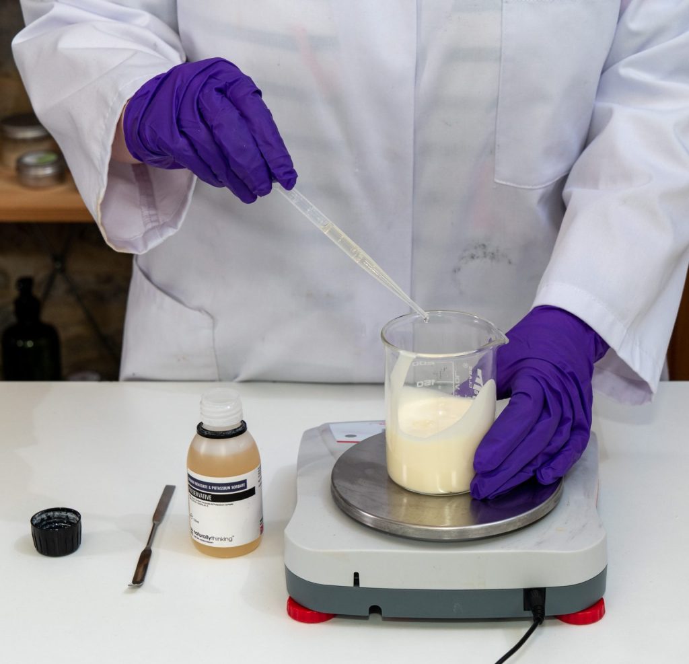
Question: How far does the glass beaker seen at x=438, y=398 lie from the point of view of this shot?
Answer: Around 0.843 m

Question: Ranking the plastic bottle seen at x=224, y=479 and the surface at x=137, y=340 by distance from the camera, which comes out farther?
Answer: The surface at x=137, y=340

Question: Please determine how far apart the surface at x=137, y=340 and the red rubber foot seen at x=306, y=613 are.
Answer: Around 0.396 m

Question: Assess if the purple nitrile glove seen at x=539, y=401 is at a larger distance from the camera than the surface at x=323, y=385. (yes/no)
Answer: No

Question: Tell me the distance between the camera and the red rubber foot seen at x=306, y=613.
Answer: Around 0.820 m

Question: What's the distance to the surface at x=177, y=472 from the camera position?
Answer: Around 0.979 m

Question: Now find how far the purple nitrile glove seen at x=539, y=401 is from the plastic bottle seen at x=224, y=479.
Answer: Around 0.206 m

